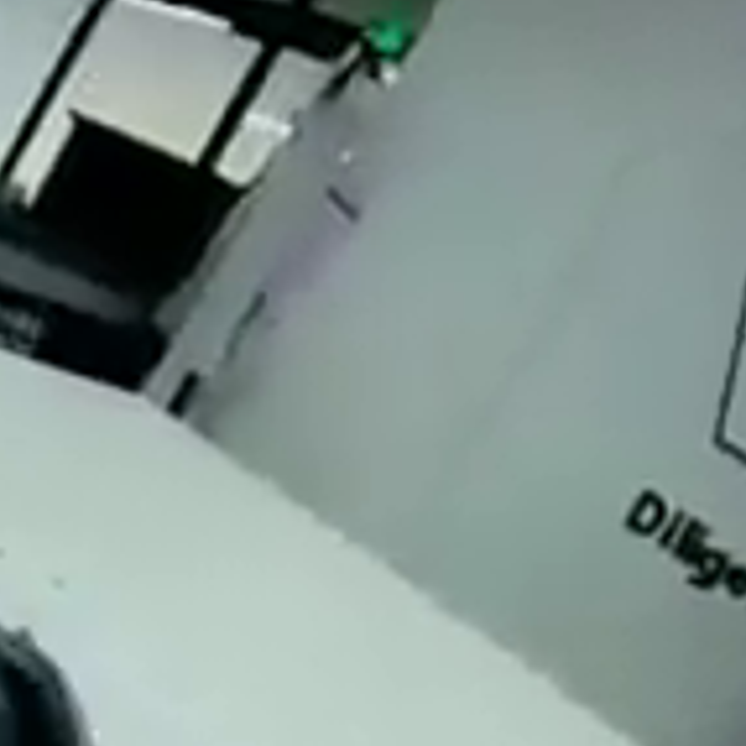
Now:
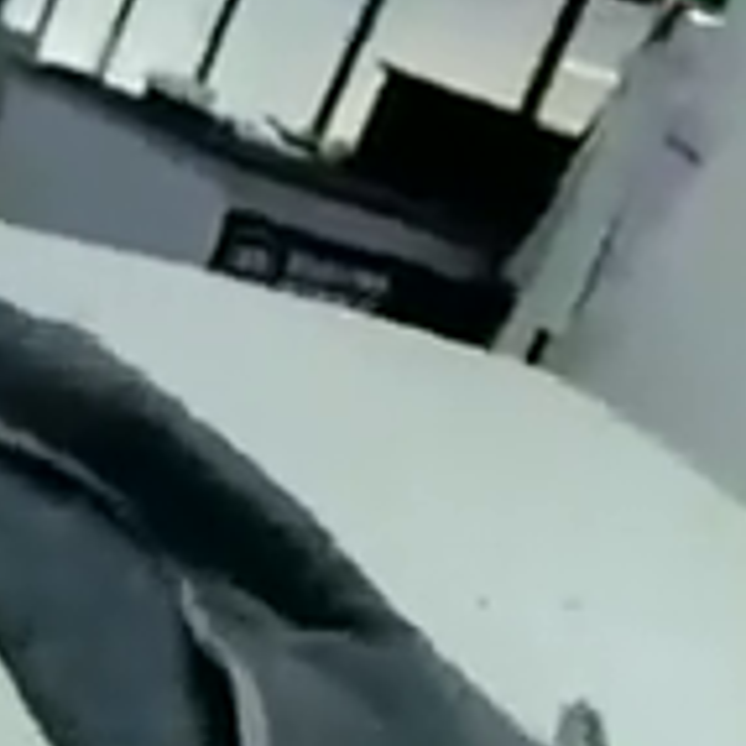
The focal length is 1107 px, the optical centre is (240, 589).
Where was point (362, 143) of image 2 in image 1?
[43, 188]
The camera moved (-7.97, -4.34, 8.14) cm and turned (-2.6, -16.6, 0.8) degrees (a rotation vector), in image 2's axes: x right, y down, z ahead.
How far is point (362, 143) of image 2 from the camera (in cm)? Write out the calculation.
Match in image 1: (43, 188)
Lens distortion: too large to triangulate
Depth: about 394.0 cm
